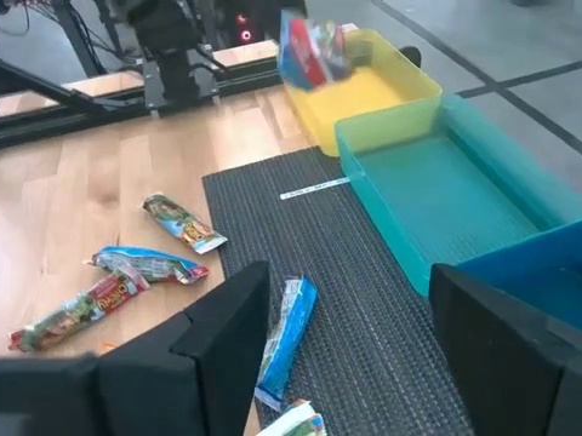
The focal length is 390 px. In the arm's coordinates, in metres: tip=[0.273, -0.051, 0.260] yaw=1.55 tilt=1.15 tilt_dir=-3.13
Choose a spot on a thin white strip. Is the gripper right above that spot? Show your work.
Thin white strip: at (315, 188)
Going straight down, the gripper lands: below the picture
Offset right in the picture ≈ -0.025 m
Offset up in the picture ≈ 0.340 m
Picture right, in the arm's axes = (cos(yaw), sin(yaw)) = (cos(1.55), sin(1.55)) = (0.021, 1.000)
Picture up, in the arm's axes = (-sin(yaw), cos(yaw)) = (-1.000, 0.021)
Move = offset right × picture right + offset up × picture up = -0.025 × (0.021, 1.000) + 0.340 × (-1.000, 0.021) = (-0.341, -0.018) m
Goal = tip + move = (0.273, -0.051) + (-0.341, -0.018) = (-0.068, -0.069) m
Distance to move = √((-0.341)² + (-0.018)²) = 0.341 m
Lined up (within 0.02 m)? 0.341 ≥ 0.02, so no
